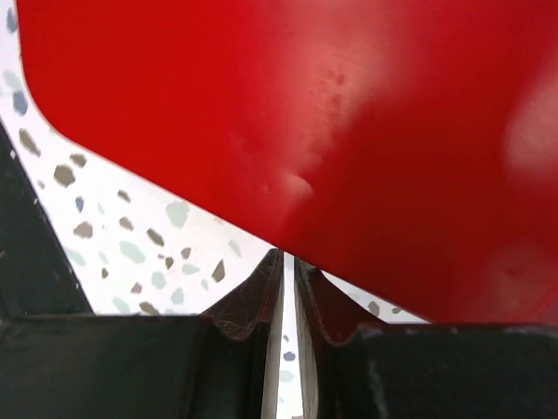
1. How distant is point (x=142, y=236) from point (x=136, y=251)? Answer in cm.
Around 1.5 cm
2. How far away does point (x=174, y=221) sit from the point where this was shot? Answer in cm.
Around 22.6 cm
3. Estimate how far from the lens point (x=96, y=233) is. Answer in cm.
Around 25.7 cm
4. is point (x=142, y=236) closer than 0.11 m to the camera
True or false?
False
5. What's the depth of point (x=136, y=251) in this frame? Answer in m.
Around 0.250 m
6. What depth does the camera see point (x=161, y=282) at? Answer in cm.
Around 25.4 cm
